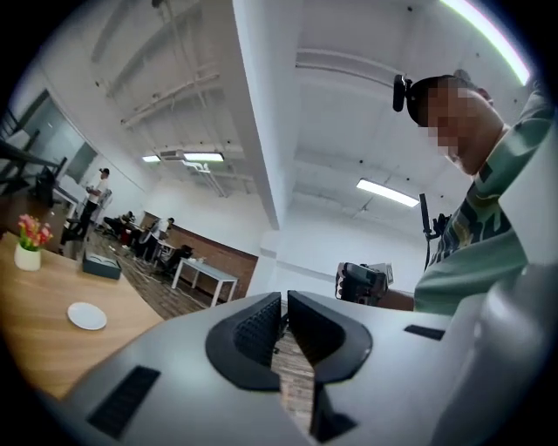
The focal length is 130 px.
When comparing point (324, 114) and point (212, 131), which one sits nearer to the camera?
point (324, 114)

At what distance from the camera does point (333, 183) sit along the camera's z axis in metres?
2.75

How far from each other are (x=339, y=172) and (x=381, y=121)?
3.694ft

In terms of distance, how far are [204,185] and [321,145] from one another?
12.571ft

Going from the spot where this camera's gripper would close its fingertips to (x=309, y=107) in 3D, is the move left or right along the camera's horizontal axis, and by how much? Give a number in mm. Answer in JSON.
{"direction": "right", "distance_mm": 432}

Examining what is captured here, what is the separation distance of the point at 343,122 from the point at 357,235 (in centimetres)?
252.2

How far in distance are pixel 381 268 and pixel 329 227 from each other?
3007 mm

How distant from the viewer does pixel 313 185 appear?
3015 mm

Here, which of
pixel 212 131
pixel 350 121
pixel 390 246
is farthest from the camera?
pixel 390 246

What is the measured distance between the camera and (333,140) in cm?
199.9

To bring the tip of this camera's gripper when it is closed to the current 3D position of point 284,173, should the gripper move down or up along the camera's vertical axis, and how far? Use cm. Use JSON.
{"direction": "up", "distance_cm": 93.7}

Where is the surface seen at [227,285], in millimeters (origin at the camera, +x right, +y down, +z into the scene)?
(-1341, 1479, 2917)

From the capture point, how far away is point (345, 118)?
159.2 cm

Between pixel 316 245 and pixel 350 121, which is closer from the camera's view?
pixel 350 121

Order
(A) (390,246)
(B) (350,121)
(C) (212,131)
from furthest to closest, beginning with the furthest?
(A) (390,246), (C) (212,131), (B) (350,121)

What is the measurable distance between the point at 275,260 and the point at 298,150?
2433mm

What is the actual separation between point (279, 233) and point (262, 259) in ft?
2.32

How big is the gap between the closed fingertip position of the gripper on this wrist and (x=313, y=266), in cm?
300.4

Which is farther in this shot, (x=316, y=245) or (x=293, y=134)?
(x=316, y=245)

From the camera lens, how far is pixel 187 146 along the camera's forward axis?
9.342 ft

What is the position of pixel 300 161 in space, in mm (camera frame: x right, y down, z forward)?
(358, -1231, 2361)

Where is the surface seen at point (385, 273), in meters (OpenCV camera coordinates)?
(0.277, 0.128, 0.284)

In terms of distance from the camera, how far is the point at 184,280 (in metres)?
2.98

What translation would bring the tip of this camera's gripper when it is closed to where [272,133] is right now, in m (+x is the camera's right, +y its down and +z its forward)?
(-0.106, -1.023, 1.106)

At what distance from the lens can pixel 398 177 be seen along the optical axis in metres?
2.05

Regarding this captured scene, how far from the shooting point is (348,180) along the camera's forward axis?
2.53 m

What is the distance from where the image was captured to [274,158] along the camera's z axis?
1.48 m
